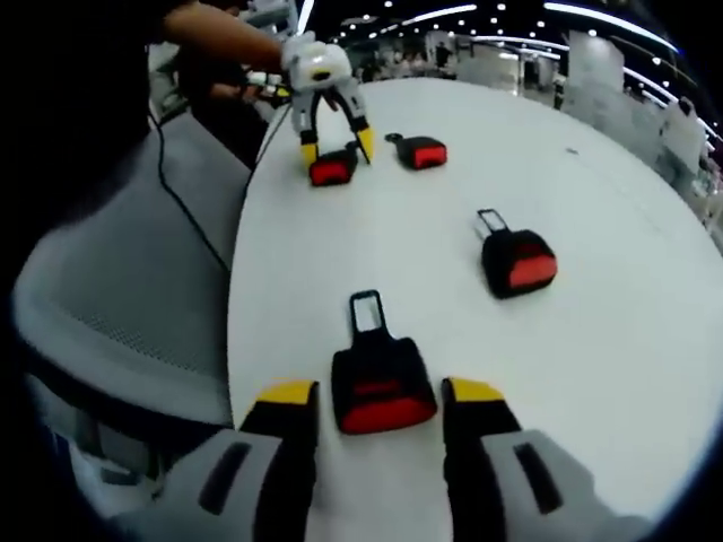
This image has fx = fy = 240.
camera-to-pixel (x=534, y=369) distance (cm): 12
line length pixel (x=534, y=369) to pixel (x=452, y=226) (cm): 14
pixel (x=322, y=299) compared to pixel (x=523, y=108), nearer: pixel (x=322, y=299)
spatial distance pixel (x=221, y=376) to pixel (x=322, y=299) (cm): 11
